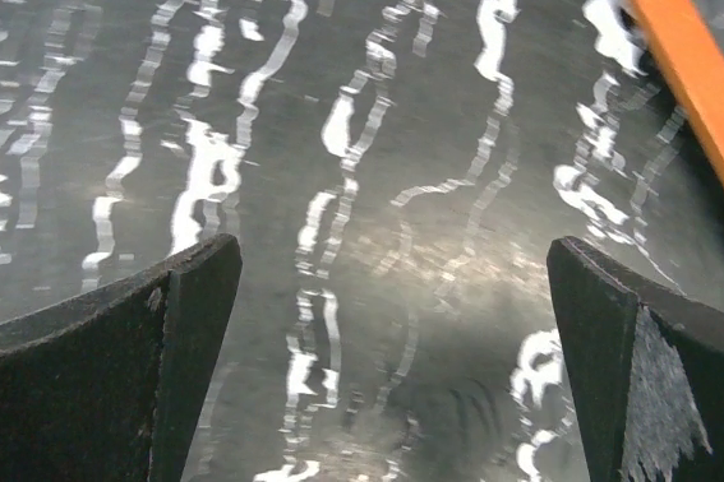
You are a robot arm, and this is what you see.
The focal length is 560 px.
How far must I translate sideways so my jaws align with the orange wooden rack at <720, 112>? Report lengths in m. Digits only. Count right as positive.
0.122
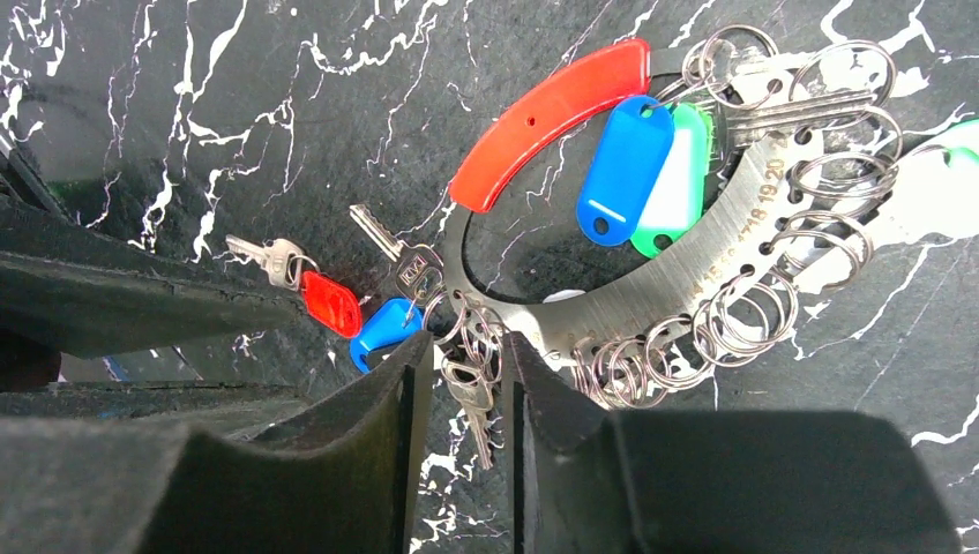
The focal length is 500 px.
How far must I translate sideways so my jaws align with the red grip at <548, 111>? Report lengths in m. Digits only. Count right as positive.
0.028
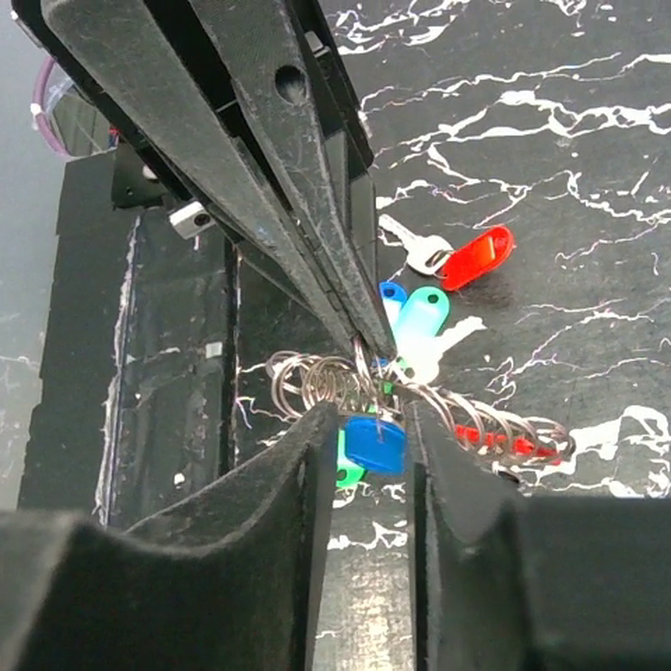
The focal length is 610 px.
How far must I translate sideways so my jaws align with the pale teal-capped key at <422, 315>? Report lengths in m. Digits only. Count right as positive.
0.022
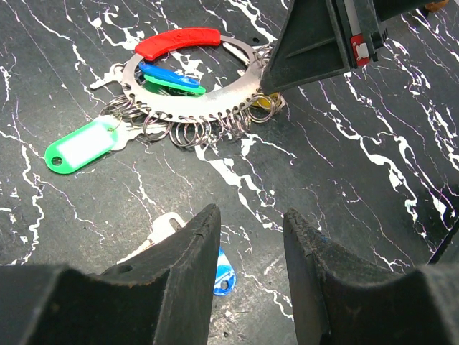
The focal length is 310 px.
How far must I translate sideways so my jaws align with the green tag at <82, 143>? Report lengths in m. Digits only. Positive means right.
-0.115
